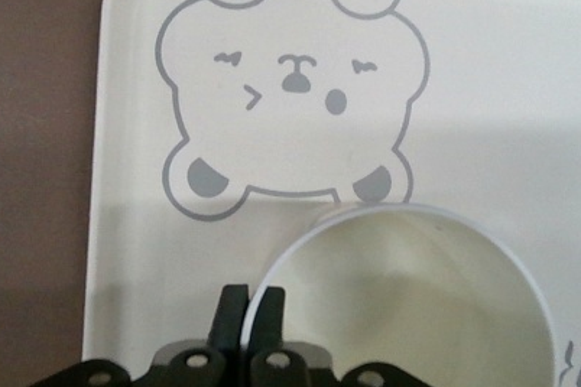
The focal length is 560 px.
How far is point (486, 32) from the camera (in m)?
0.222
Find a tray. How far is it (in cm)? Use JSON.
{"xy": [139, 208], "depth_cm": 20.0}
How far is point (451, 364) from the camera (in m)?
0.192
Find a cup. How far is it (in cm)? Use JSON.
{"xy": [411, 338], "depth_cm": 20.4}
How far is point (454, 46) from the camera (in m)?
0.220
